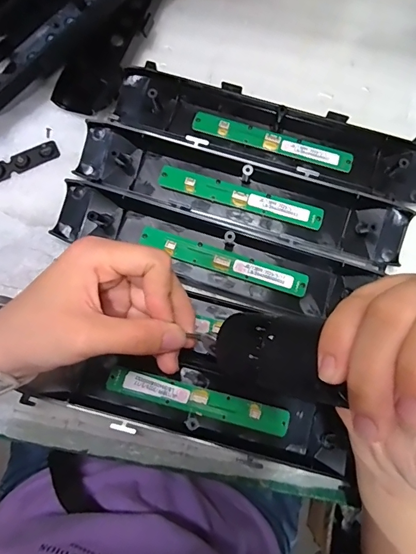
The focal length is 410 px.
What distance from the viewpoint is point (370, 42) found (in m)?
0.376

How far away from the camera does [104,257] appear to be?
0.769 ft

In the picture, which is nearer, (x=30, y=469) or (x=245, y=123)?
(x=245, y=123)

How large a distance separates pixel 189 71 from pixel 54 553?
0.391m

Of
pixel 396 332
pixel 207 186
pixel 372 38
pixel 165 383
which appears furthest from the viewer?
pixel 372 38

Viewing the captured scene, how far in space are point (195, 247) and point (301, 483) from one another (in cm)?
20.0

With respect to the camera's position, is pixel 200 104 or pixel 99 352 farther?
pixel 200 104

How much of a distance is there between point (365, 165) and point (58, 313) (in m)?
0.271

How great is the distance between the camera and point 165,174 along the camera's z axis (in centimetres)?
34.1

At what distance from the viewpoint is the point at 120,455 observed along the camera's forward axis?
12.47 inches

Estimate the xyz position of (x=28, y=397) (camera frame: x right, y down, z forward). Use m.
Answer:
(-0.129, 0.086, 0.297)

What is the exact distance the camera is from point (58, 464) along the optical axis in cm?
42.4

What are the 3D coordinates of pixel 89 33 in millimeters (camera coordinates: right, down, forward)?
(-99, -204, 341)

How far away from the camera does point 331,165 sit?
0.342 meters

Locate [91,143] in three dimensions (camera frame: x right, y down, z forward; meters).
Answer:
(-0.098, -0.112, 0.345)

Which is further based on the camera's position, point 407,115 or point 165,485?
point 165,485

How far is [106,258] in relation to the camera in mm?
235

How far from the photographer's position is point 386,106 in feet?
1.199

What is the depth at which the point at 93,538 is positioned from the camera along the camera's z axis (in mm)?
300

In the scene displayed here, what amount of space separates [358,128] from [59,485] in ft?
1.380

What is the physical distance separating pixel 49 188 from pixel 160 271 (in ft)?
0.544

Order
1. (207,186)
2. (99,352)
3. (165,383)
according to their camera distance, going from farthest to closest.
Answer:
(207,186), (165,383), (99,352)
